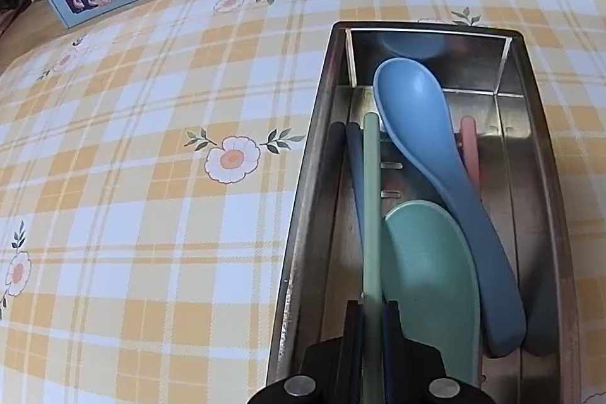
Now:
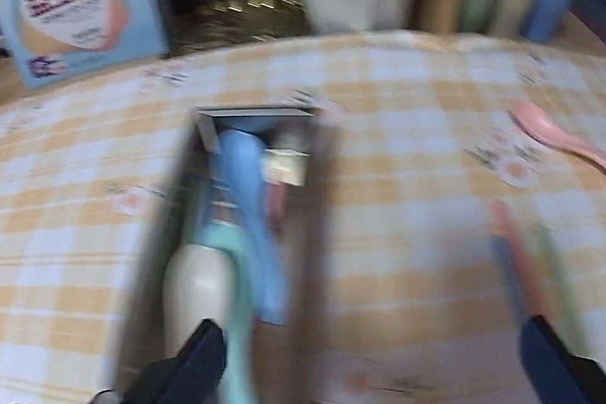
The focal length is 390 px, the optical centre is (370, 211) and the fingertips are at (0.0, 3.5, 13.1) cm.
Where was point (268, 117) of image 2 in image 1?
[450, 37]
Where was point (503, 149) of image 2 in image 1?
out of view
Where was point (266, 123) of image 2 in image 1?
[441, 47]
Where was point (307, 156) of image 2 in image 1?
[519, 98]
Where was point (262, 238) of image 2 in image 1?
[469, 214]
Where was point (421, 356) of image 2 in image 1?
out of view
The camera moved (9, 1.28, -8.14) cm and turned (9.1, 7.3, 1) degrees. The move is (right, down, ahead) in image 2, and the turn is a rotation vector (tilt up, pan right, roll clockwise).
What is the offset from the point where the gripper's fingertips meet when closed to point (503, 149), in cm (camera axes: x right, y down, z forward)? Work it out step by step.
Same point in image 1: out of view, so can't triangulate
Depth by eye ≈ 31.8 cm
Right of the camera ≈ 11.4 cm
Down from the camera ≈ -5.3 cm
From the fingertips = (right, down, depth) − fingertips = (11.4, -5.3, 31.8) − (0.0, 3.5, 13.1) = (11.4, -8.8, 18.7) cm
If I closed now, would that point be between the fingertips? no
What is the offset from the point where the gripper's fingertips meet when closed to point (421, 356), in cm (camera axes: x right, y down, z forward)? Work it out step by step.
Same point in image 1: out of view, so can't triangulate
Depth by eye ≈ 21.0 cm
Right of the camera ≈ 2.9 cm
Down from the camera ≈ 8.3 cm
From the fingertips = (right, down, depth) − fingertips = (2.9, 8.3, 21.0) − (0.0, 3.5, 13.1) = (2.9, 4.8, 7.9) cm
If I closed now, would that point be between the fingertips? no
